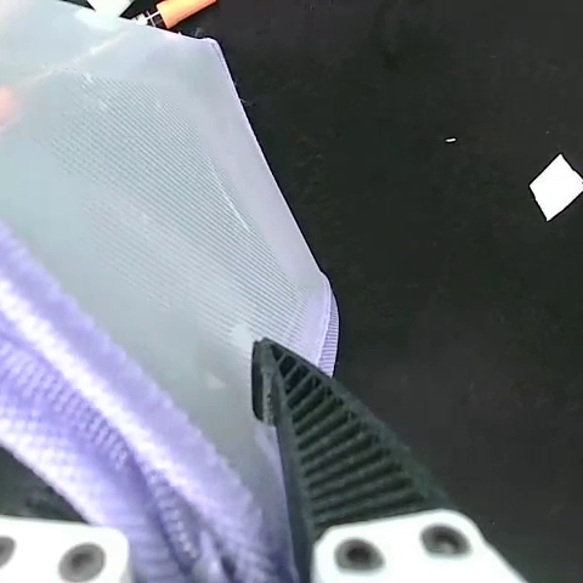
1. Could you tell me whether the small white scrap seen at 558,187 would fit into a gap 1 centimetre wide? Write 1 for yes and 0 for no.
0
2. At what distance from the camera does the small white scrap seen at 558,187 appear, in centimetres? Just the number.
26.1
